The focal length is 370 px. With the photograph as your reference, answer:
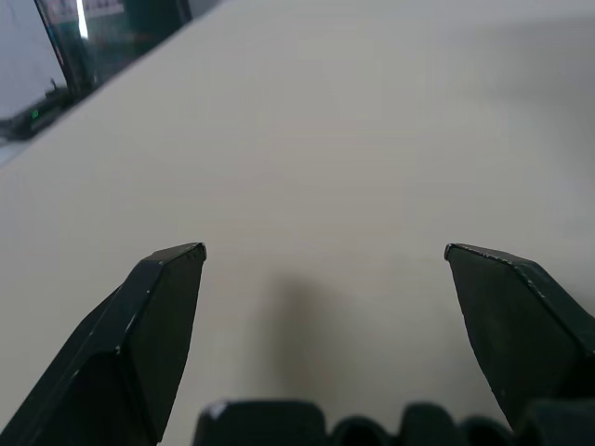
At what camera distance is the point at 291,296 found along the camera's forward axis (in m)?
0.117

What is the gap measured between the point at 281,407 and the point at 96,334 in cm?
3.3

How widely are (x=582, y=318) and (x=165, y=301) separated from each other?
7.6 cm

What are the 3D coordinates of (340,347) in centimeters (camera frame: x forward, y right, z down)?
(10.2, 1.2, 3.5)

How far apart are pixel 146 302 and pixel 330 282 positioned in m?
0.065

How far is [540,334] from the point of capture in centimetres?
6.6

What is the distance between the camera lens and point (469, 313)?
8.9 cm

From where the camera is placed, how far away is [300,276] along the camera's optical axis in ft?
0.398

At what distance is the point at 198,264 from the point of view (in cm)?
9.6

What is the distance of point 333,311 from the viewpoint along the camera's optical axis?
11.1 centimetres

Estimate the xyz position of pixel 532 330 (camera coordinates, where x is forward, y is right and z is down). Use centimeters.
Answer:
(6.8, 4.4, 2.0)

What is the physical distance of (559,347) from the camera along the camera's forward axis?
0.202 ft

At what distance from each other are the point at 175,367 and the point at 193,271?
0.025 meters

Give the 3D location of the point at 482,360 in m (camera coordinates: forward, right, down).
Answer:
(0.083, 0.042, 0.031)

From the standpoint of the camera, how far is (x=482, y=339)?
0.273ft

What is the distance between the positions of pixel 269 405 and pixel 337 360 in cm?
4.9

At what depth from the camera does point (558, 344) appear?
0.062 metres
